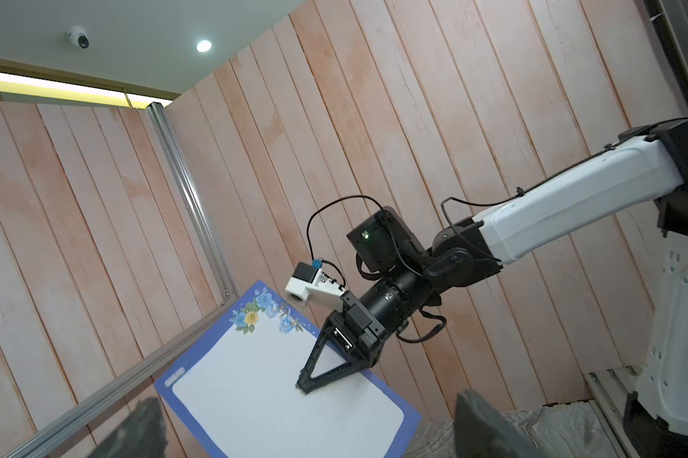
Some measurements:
From the wrist camera's point of view, how high or low is the blue-bordered sheet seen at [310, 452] relative to the gripper's aim?
Options: 0.247 meters down | 0.247 meters up
-> 0.247 meters down
How far away from the viewer does the blue-bordered sheet sit?
Options: 0.185 meters | 0.564 meters | 0.323 meters | 0.985 meters
-> 0.323 meters
